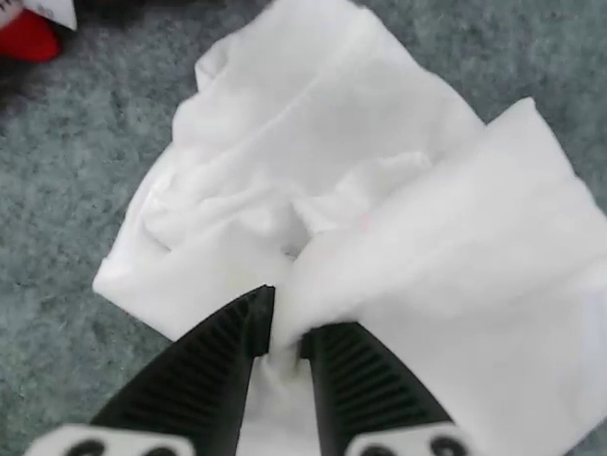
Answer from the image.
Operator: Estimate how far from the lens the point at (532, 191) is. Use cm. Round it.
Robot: 13 centimetres
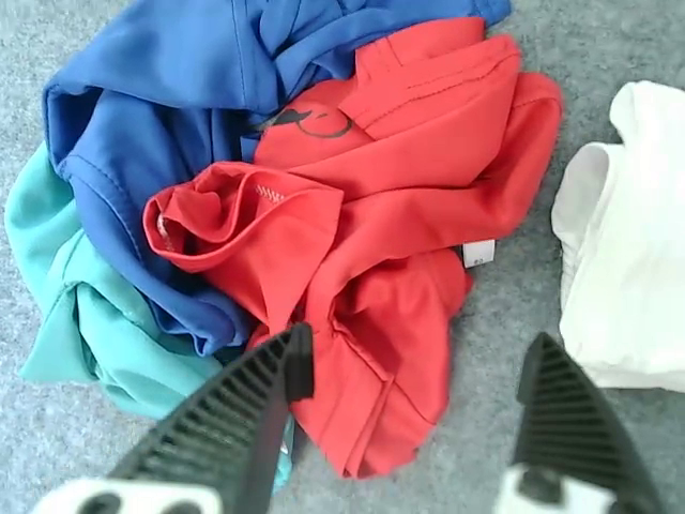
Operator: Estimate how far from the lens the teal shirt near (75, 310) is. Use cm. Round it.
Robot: 19 centimetres
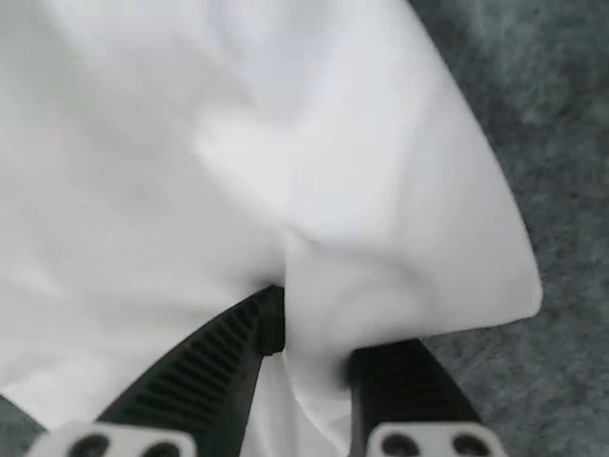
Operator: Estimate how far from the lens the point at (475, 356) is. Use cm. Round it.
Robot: 13 centimetres
